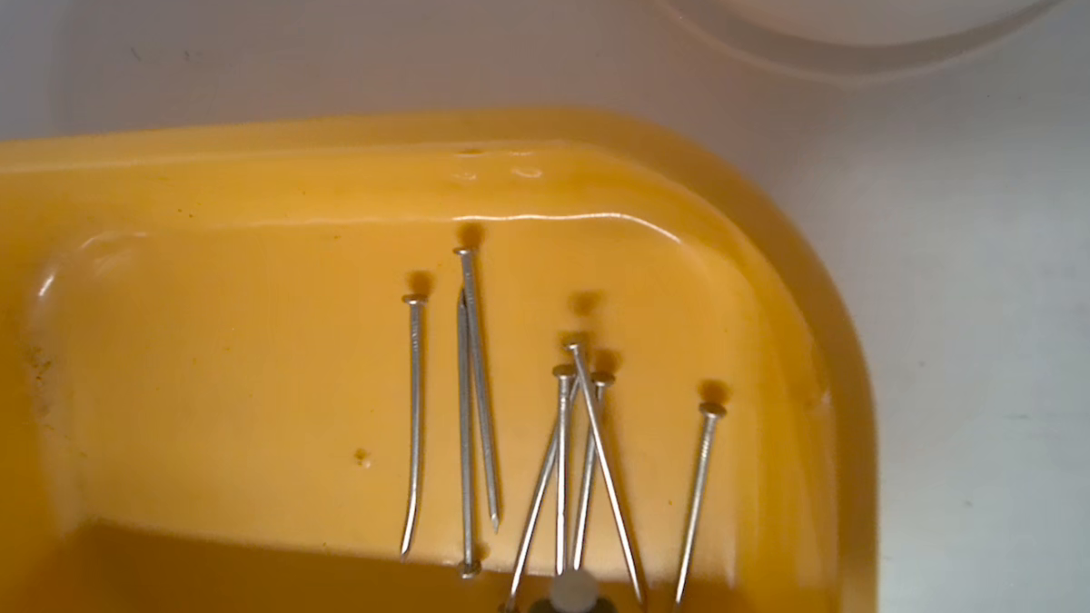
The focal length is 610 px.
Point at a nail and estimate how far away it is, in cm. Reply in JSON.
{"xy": [467, 256], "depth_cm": 16.1}
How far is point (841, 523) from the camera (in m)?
0.092
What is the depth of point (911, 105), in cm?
13.8
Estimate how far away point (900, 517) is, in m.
0.152
